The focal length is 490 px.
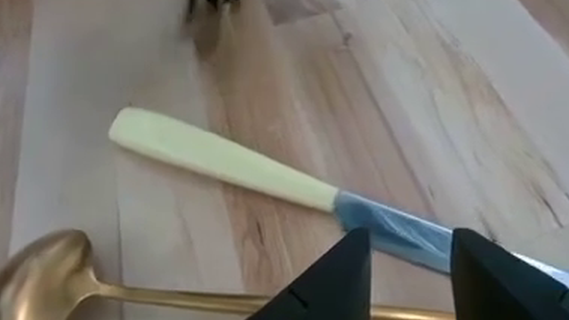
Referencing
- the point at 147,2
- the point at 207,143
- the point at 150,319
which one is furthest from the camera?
the point at 147,2

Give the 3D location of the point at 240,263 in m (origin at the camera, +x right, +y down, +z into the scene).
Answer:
(-0.016, 0.040, 0.191)

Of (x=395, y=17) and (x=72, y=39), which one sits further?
(x=72, y=39)

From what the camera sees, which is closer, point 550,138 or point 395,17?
point 550,138

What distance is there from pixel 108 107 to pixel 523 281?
228 mm

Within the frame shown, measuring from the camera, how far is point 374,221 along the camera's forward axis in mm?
187

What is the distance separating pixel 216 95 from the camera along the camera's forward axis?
9.82 inches

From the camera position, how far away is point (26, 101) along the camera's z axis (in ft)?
0.895

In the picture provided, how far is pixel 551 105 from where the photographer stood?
205 millimetres

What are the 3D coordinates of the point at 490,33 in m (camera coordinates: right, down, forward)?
(0.107, -0.066, 0.240)

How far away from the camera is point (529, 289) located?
0.227ft

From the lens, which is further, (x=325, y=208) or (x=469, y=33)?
(x=469, y=33)

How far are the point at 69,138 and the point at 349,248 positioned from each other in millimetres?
196

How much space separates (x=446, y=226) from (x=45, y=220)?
166 mm

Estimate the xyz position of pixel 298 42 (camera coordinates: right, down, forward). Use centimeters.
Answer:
(0.8, -6.2, 26.2)

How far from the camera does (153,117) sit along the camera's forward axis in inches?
8.99

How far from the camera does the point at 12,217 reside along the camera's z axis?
0.227 m

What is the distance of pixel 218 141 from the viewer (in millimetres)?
213

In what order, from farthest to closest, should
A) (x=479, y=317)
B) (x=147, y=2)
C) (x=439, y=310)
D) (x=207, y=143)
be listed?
(x=147, y=2), (x=207, y=143), (x=439, y=310), (x=479, y=317)

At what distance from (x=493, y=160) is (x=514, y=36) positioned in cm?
8.1

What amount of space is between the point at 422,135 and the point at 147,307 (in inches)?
5.10

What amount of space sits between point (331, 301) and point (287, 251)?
121 millimetres

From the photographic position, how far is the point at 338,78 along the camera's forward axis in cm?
24.0
